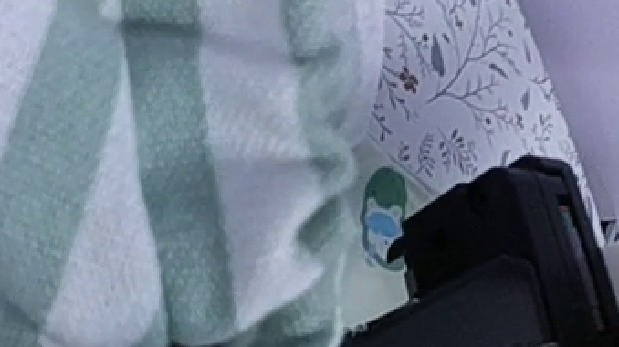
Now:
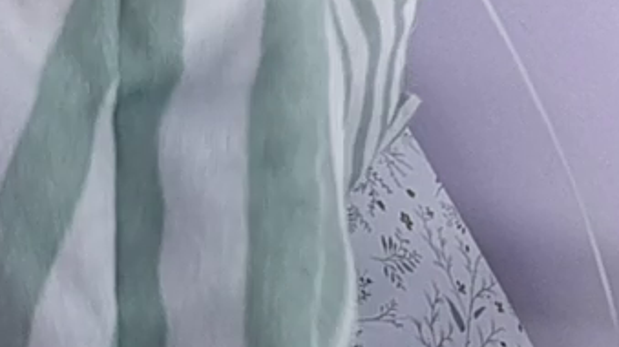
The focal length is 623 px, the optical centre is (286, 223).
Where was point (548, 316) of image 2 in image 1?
[552, 25]
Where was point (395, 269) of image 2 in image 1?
out of view
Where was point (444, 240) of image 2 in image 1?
out of view
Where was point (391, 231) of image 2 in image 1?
out of view
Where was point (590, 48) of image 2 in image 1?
out of view
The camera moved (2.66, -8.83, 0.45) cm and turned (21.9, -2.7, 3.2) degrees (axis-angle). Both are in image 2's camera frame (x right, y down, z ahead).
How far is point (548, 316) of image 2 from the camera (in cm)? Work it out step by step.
In image 1: (552, 25)
Lens distortion: too large to triangulate
Estimated depth ≈ 61.5 cm
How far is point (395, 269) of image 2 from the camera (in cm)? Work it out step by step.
In image 1: out of view, so can't triangulate
Estimated depth ≈ 48.1 cm
